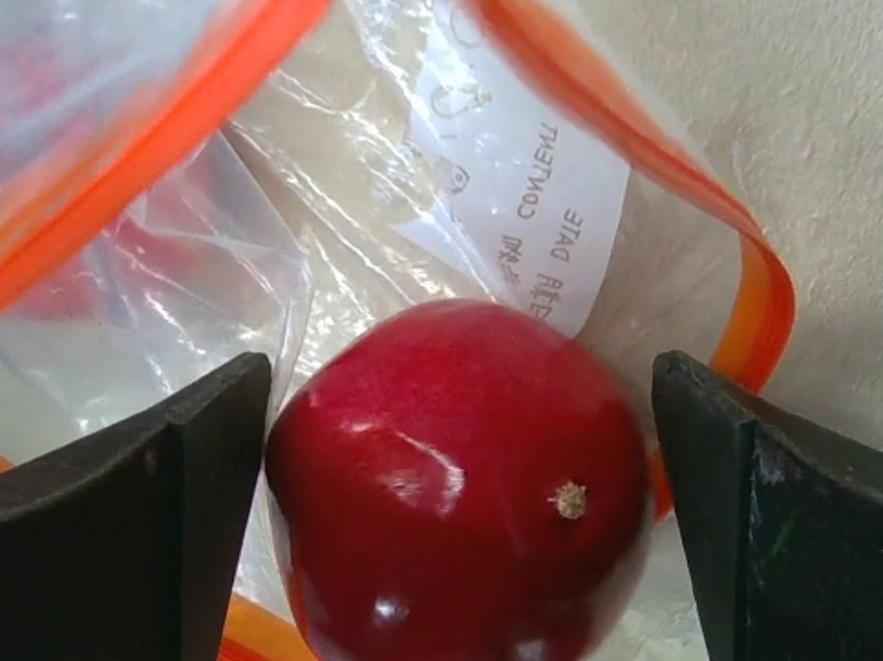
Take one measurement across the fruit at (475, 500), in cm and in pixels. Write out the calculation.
Physical size ~ 6.6 cm
Edge pixels: (274, 527), (646, 478)
Size in pixels = sqrt((646 - 274)**2 + (527 - 478)**2) = 375 px
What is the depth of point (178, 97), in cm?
20.9
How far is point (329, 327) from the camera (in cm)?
20.6
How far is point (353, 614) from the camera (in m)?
0.110
